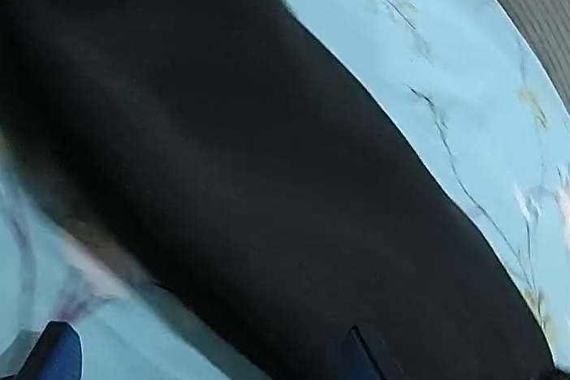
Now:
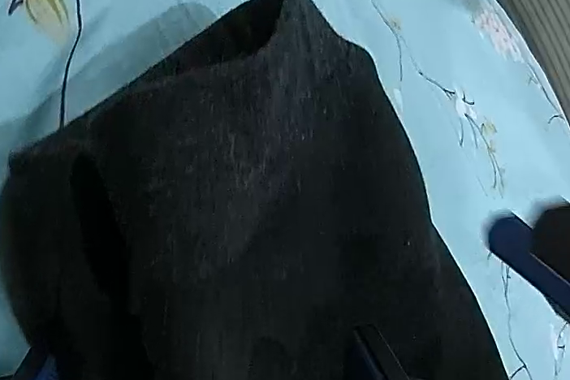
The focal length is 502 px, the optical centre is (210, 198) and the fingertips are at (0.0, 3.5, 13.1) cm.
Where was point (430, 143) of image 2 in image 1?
[330, 8]
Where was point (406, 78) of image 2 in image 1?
out of view
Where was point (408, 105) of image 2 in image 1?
out of view
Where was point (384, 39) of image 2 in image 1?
out of view
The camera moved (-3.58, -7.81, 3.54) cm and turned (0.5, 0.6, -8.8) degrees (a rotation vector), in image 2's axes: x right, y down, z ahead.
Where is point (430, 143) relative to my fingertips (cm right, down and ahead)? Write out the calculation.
In image 1: (330, 8)
Lens distortion: too large to triangulate
Depth ≈ 27.5 cm
Right of the camera ≈ 13.0 cm
Down from the camera ≈ -3.2 cm
Offset = (right, down, depth) − fingertips = (13.0, -3.2, 27.5) − (0.0, 3.5, 13.1) = (13.0, -6.7, 14.4) cm
Between the fingers? no
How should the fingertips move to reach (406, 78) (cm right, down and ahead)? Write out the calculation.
In image 1: out of view, so can't triangulate
Depth ≈ 27.8 cm
Right of the camera ≈ 11.7 cm
Down from the camera ≈ -7.2 cm
Offset = (right, down, depth) − fingertips = (11.7, -7.2, 27.8) − (0.0, 3.5, 13.1) = (11.7, -10.7, 14.7) cm
Between the fingers? no
